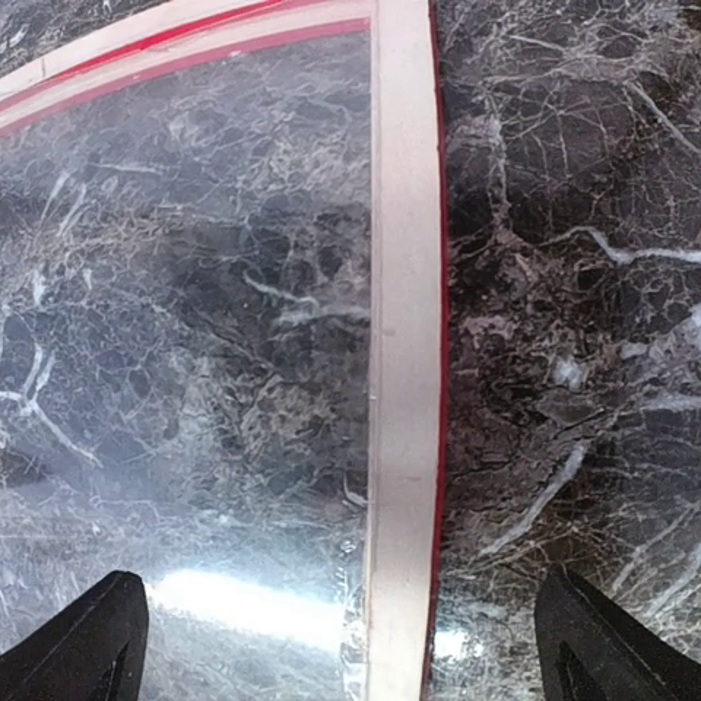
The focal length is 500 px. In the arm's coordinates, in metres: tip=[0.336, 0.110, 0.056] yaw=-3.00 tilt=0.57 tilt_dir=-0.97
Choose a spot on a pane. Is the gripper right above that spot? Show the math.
Pane: pixel (135, 335)
Going straight down, the gripper lands at: (370, 564)
Offset right in the image ≈ -0.087 m
Offset up in the image ≈ 0.062 m
Image right, in the arm's axes = (cos(yaw), sin(yaw)) = (cos(-3.00), sin(-3.00)) = (-0.990, -0.141)
Image up, in the arm's axes = (-sin(yaw), cos(yaw)) = (0.141, -0.990)
Move = offset right × image right + offset up × image up = -0.087 × (-0.990, -0.141) + 0.062 × (0.141, -0.990) = (0.095, -0.049) m
New position = tip + move = (0.336, 0.110) + (0.095, -0.049) = (0.431, 0.061) m
Distance to move = √(0.095² + (-0.049)²) = 0.107 m
Lined up (within 0.02 m)? 0.107 ≥ 0.02, so no
